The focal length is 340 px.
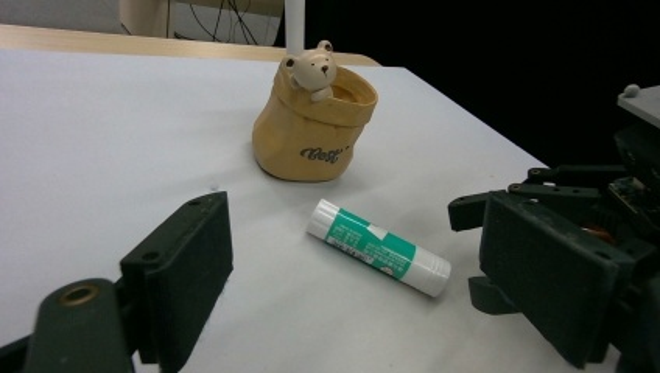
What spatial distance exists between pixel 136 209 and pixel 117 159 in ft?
0.159

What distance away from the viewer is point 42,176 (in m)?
0.196

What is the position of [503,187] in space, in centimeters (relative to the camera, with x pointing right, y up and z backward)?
(20.5, 0.0, -39.8)

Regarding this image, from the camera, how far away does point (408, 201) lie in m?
0.308

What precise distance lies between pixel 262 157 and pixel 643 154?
9.15 inches

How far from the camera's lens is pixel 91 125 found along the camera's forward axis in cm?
24.2

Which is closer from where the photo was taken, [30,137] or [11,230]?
[11,230]

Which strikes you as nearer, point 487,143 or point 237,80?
point 237,80

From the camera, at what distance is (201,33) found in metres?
2.016

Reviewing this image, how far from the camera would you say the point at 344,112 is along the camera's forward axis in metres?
0.236

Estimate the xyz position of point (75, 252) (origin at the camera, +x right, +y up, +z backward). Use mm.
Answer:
(-129, -33, -169)

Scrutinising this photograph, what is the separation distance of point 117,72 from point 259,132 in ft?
0.523

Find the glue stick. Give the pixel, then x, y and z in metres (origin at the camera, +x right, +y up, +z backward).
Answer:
(379, 247), at (0.032, -0.039, -0.218)

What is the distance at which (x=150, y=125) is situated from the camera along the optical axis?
265 mm

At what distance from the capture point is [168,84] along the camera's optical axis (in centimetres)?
31.8

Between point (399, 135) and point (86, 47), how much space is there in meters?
0.357

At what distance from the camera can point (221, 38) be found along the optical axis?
1963mm
